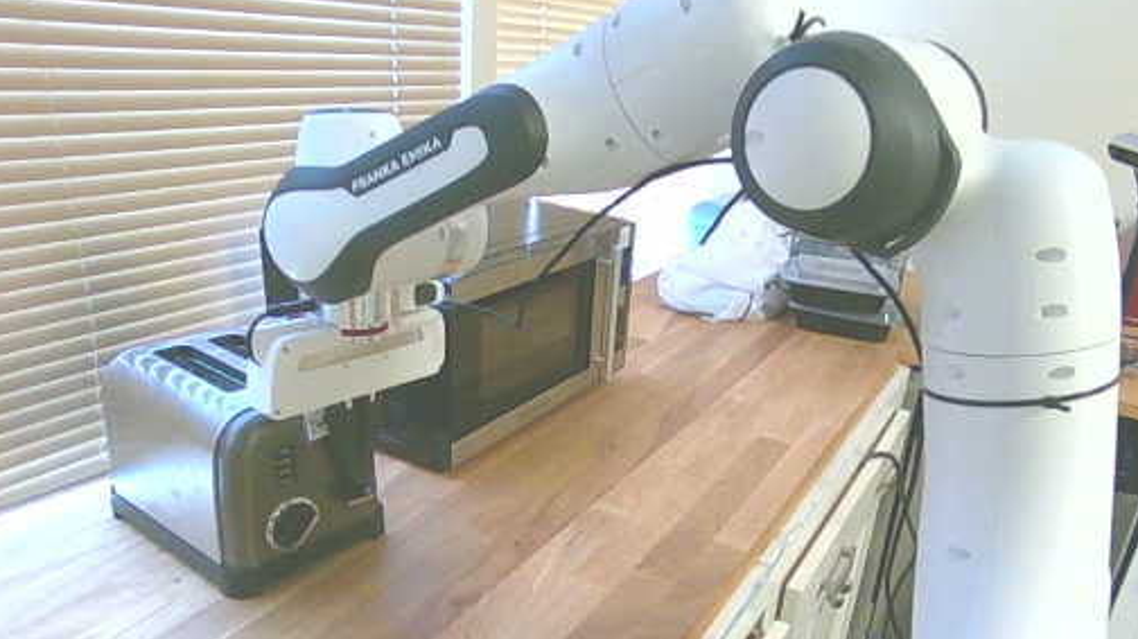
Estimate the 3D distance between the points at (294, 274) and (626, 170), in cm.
25.8
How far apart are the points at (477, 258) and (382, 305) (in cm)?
10.8
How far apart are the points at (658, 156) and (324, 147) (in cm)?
31.7
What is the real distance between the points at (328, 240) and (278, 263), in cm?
5.1
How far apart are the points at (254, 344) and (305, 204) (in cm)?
17.2
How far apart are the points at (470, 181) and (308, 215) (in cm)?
13.7
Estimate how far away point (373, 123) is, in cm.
73.4
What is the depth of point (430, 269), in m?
0.715
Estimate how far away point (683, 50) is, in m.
0.522
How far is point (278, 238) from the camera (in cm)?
64.3
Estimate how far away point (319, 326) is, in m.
0.786
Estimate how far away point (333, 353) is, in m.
0.803
